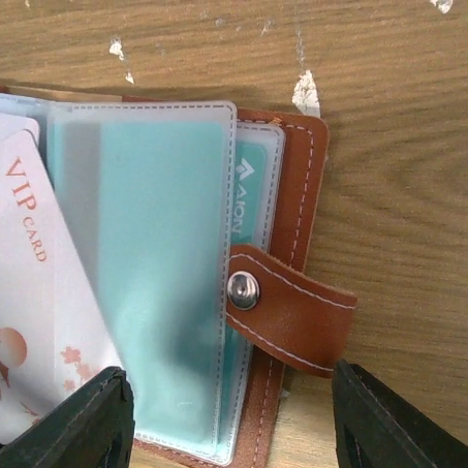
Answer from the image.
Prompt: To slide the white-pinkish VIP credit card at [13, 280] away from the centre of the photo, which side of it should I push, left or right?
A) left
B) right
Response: B) right

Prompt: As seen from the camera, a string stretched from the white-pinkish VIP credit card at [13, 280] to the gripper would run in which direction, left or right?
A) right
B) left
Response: A) right

